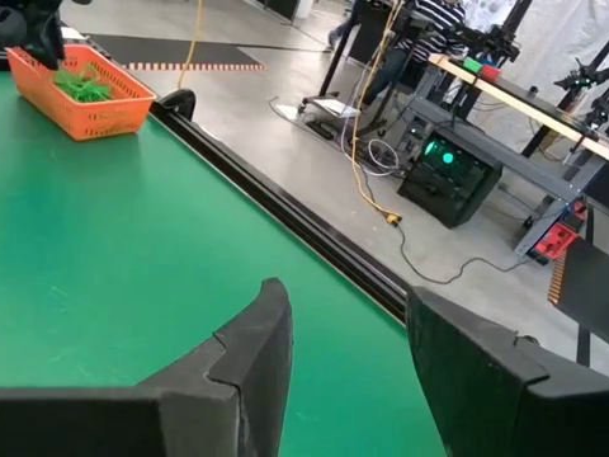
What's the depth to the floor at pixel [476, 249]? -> 260.0 centimeters
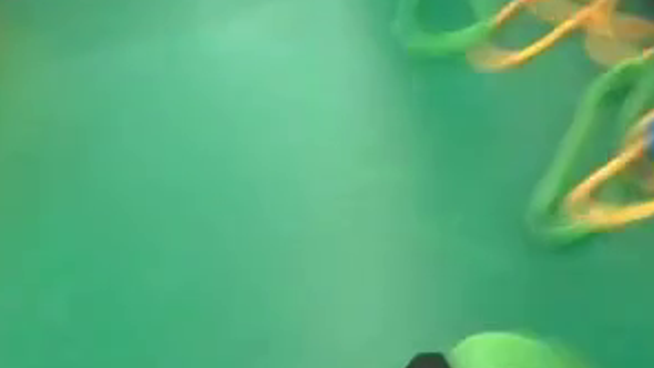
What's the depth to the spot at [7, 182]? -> 30.5 centimeters
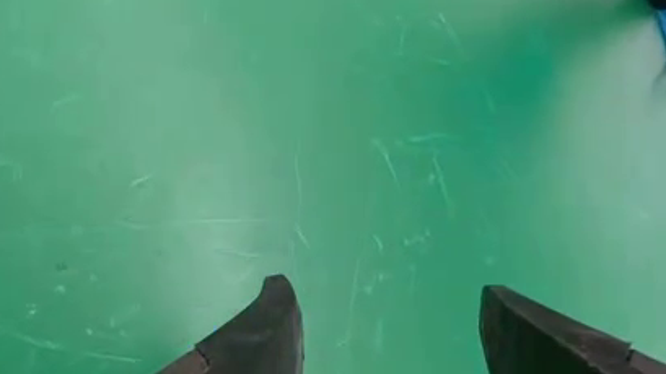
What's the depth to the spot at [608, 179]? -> 25.8 centimeters
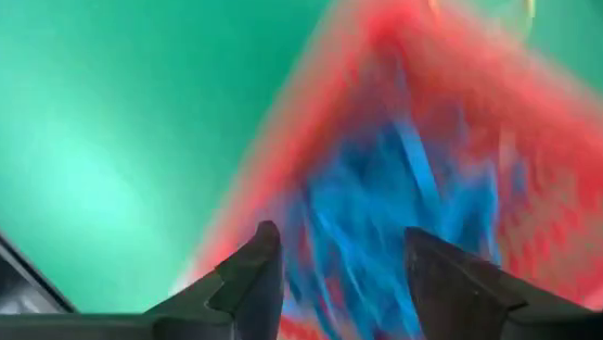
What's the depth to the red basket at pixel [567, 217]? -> 14.5 centimeters
